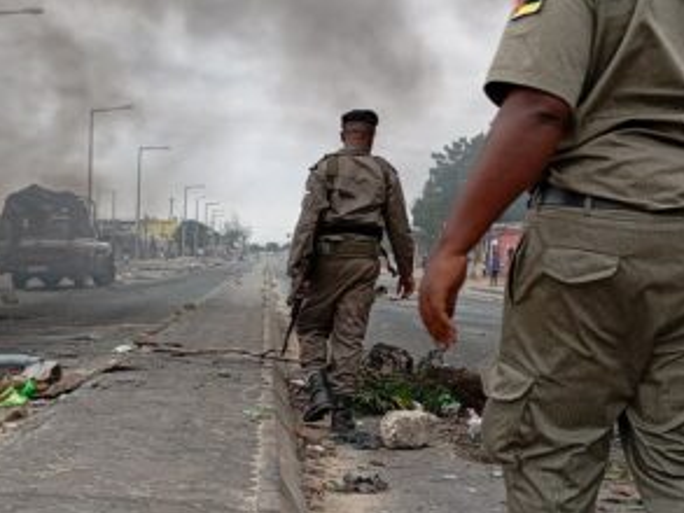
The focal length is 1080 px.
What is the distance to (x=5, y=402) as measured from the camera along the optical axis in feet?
22.8

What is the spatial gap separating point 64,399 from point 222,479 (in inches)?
95.9

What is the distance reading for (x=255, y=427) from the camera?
526 cm

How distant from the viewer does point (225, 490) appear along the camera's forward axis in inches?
150

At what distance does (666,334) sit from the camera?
6.33 feet

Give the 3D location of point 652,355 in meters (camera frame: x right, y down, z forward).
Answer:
(0.57, 0.18, 1.95)

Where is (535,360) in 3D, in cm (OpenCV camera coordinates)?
(35, 19, 196)

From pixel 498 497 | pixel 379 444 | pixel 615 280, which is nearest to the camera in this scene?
pixel 615 280

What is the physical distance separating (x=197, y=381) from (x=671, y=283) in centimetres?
554

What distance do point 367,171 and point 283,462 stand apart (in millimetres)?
2071

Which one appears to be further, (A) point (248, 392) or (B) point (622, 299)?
(A) point (248, 392)

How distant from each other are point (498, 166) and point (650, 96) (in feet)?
1.04

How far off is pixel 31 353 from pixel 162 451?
19.3 feet

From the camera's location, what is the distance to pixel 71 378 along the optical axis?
736 cm

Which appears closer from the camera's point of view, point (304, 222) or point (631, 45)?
point (631, 45)

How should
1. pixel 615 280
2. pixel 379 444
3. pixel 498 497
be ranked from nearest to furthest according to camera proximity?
pixel 615 280 → pixel 498 497 → pixel 379 444

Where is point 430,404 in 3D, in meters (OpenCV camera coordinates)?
(0.56, 0.92, 6.78)

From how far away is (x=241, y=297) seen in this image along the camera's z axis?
849 inches

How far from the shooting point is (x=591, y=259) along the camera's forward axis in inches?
74.2

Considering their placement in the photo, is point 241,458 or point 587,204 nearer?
point 587,204

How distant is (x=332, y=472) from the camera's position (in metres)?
5.03

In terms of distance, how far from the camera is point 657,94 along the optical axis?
76.3 inches

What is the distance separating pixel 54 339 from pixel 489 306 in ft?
43.9
